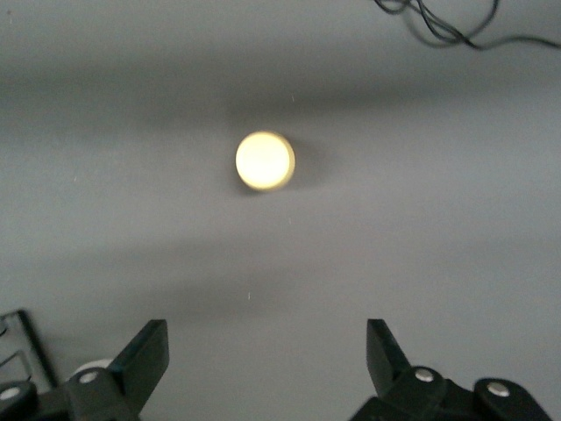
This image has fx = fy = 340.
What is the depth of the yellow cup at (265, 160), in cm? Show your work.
True span ≈ 6.4 cm
Edge pixels: (265, 131), (265, 190)
Apparent span = 190 - 131 = 59 px
Distance from the camera = focal length × true span / apparent span = 340 × 6.4 / 59 = 36.9 cm
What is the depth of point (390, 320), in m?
0.484
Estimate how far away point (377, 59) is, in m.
0.434
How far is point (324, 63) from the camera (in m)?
0.433
